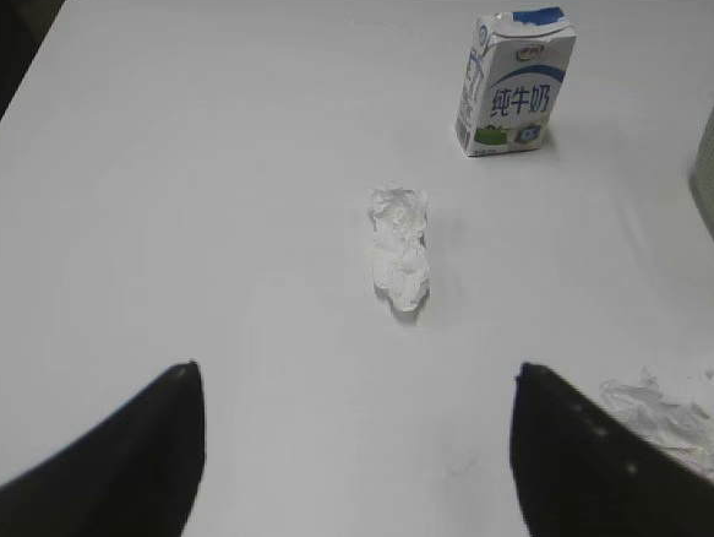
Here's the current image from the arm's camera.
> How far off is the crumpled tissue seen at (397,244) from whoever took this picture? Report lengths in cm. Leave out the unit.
41.1
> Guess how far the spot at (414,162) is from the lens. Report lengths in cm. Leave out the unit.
48.8
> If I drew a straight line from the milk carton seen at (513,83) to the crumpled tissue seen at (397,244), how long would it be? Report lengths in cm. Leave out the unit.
15.2
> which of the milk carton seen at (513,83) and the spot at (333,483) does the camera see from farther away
milk carton seen at (513,83)
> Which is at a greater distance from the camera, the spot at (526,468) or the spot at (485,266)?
spot at (485,266)
